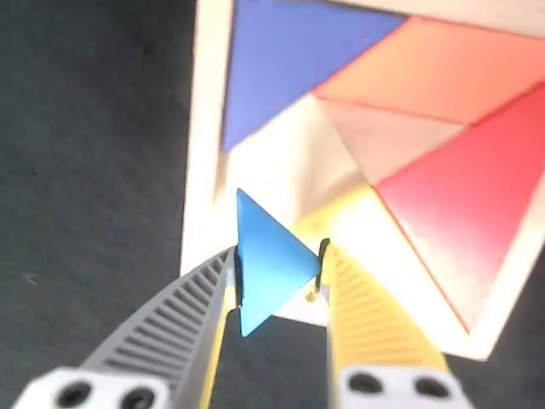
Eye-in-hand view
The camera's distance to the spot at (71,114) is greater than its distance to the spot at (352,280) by 30mm.
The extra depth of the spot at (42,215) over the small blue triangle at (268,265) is 43mm.
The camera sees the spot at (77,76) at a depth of 132mm.
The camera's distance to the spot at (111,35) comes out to 125mm.
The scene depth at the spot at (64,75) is 133mm.
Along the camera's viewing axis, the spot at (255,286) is 115mm out.
